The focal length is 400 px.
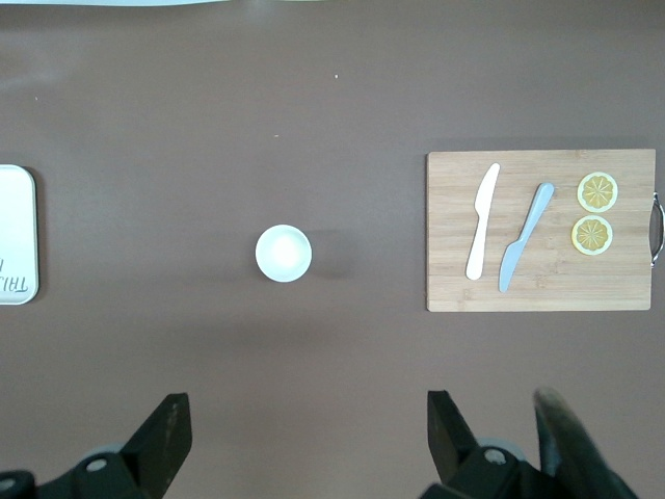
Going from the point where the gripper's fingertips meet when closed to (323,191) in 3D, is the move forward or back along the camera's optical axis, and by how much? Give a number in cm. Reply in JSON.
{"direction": "forward", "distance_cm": 44.8}

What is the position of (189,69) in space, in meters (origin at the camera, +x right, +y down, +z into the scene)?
(-0.222, -0.278, 0.610)

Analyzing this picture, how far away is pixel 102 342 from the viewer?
2.093ft

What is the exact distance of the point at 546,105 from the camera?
0.590 meters

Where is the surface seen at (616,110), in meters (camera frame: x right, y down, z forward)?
(0.415, -0.207, 0.587)

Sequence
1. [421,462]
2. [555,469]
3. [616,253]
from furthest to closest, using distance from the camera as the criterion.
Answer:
[421,462] → [616,253] → [555,469]

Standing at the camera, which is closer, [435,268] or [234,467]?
[435,268]

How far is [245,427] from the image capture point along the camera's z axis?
0.636 m

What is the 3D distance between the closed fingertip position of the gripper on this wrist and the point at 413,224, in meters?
0.473

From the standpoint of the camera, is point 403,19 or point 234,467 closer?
point 403,19

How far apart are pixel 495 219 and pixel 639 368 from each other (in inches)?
12.61

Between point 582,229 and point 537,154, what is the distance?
12.8 cm

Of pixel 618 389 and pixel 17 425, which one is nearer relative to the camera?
pixel 618 389

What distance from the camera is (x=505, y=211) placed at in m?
0.588

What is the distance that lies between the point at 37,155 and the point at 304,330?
0.501 metres

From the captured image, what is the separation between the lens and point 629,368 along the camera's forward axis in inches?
23.85

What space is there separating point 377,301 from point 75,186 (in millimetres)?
506

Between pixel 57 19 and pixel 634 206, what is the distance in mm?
913

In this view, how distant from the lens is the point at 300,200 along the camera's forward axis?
0.614 metres

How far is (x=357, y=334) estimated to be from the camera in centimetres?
62.1

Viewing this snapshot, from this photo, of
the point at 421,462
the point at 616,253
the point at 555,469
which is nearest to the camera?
the point at 555,469

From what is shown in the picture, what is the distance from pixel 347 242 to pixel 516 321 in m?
0.284

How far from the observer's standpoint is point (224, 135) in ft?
2.011

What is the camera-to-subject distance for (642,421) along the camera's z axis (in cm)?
61.0

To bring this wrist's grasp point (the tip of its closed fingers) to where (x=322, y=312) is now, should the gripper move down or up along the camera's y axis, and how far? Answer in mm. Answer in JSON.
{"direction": "down", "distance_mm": 35}

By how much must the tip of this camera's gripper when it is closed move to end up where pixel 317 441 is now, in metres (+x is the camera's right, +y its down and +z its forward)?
(-0.017, 0.241, 0.469)

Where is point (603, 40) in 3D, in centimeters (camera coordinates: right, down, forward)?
(39.2, -30.9, 58.2)
